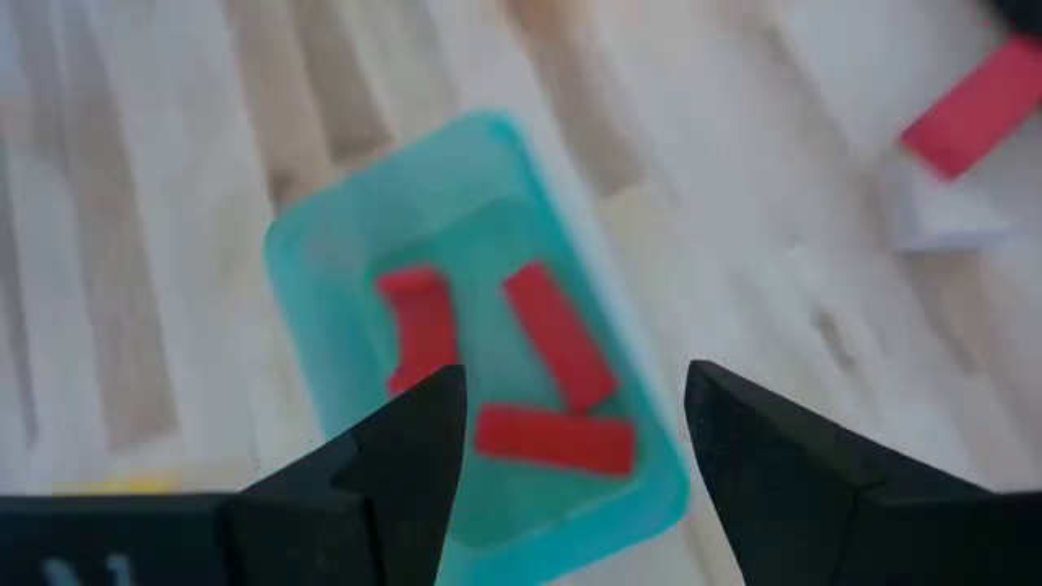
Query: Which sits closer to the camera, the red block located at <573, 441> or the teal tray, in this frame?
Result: The red block is closer to the camera.
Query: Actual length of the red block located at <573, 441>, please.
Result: Around 7.4 centimeters, longest side.
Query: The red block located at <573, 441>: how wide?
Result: Somewhere near 2.2 centimeters.
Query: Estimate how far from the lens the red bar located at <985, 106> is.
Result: The depth is 22.6 centimeters.
